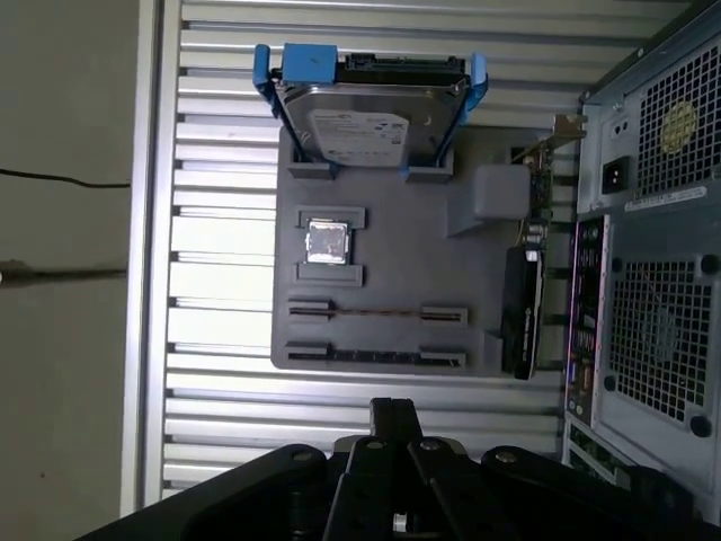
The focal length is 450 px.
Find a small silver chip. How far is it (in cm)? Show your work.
Position in the image: (327, 237)
Edges: (305, 240), (349, 243)
Span in pixels = √((349 - 305)² + (243 - 240)²) = 44 px
Real span ≈ 3.5 cm
Distance = focal length · real span / span in pixels = 450 · 3.5 / 44 = 35.8 cm
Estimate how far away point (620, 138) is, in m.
0.33
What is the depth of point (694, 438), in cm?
22.6
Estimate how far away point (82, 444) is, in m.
1.20
